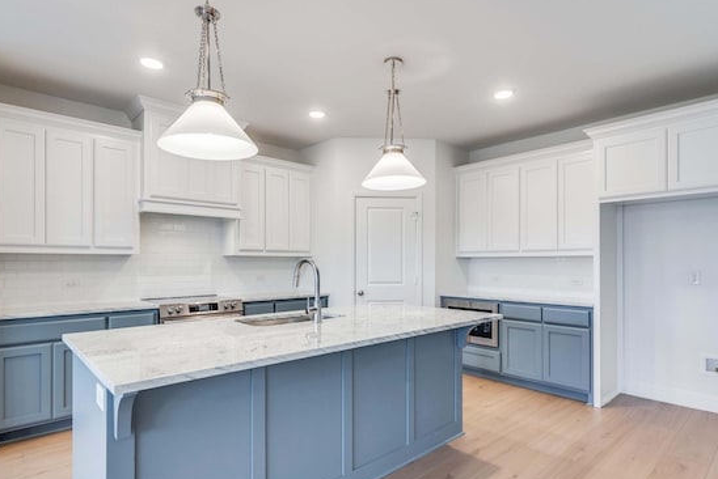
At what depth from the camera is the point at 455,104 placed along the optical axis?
382cm

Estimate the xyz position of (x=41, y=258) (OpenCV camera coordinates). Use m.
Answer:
(-2.62, 0.16, 3.50)

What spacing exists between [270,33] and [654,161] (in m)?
3.08

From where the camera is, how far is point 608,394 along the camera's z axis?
150 inches

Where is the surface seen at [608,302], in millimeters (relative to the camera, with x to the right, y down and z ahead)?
(2298, 588, 3863)

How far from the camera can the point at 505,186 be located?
15.3ft

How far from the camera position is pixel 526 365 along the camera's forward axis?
416 cm

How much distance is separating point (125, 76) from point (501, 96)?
9.89 feet

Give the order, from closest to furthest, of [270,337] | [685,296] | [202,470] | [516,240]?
[202,470]
[270,337]
[685,296]
[516,240]

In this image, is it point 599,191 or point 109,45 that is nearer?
point 109,45

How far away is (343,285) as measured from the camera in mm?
4813

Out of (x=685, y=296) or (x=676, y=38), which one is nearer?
(x=676, y=38)

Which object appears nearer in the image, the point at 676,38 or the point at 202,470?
the point at 202,470

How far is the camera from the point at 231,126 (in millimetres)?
1942

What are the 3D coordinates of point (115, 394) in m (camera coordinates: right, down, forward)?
(-0.76, 0.49, 1.32)

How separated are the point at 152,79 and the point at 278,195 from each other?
179cm

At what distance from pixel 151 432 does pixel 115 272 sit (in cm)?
271

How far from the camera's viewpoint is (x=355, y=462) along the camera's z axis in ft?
7.65

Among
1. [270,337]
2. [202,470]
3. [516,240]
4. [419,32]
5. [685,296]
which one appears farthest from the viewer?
[516,240]

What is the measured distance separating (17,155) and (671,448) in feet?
16.8

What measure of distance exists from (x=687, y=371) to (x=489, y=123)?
9.48 ft

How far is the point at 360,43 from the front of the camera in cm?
277

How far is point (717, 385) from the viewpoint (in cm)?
350
